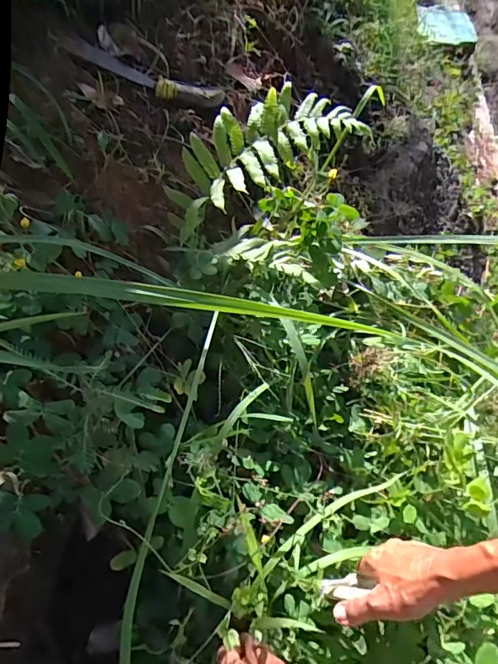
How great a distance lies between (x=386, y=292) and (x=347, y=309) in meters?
0.09

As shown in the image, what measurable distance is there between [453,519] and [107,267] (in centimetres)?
52.8

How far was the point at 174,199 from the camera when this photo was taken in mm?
630

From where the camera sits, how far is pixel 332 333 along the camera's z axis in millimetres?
714

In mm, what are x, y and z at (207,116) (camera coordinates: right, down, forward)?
(-74, -381, 820)

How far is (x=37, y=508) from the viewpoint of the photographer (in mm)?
364

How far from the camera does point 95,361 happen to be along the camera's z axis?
0.49m

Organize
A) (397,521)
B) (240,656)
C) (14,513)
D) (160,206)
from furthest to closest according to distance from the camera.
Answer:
(160,206) → (397,521) → (240,656) → (14,513)

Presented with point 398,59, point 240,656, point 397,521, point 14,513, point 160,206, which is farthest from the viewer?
point 398,59

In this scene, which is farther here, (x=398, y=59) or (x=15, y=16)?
(x=398, y=59)

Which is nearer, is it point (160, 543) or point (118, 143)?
point (160, 543)

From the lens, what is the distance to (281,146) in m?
0.52

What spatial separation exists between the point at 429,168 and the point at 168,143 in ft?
2.49

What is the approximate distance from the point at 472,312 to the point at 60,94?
0.73m

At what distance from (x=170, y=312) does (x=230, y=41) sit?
0.64 m

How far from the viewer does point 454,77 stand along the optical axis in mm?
1790

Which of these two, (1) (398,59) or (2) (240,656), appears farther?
(1) (398,59)

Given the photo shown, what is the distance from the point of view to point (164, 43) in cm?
81.7

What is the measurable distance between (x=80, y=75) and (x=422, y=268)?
0.65 m

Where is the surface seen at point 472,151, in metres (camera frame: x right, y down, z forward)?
(0.794, -0.642, 1.651)

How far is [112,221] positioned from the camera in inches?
22.05

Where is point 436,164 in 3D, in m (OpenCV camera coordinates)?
(0.500, -0.447, 1.240)

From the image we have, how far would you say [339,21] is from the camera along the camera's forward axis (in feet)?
5.11
